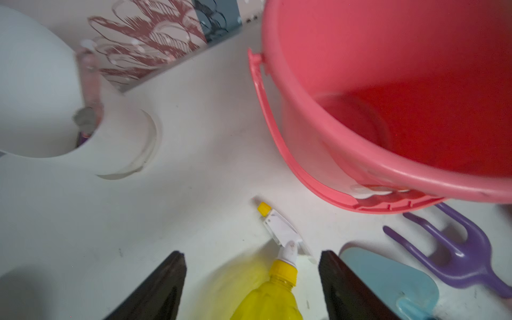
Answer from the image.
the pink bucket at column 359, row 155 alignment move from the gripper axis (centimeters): 5.3 to the right / 4.9 up
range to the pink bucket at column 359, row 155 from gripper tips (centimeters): 7.4
